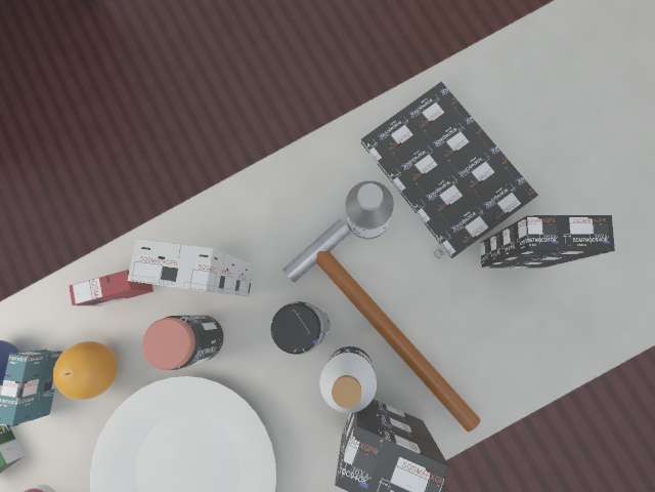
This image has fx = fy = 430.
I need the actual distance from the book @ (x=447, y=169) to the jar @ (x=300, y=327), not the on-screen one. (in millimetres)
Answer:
320mm
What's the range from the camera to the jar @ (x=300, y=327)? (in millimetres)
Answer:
489mm
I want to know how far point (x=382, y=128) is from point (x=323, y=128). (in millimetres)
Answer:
90mm
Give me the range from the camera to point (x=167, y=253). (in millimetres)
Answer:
466mm
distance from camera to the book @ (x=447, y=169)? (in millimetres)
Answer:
626mm
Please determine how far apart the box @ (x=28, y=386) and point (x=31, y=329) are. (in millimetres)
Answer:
105mm
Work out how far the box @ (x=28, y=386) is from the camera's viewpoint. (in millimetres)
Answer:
581mm
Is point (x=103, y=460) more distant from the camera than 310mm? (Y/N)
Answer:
Y
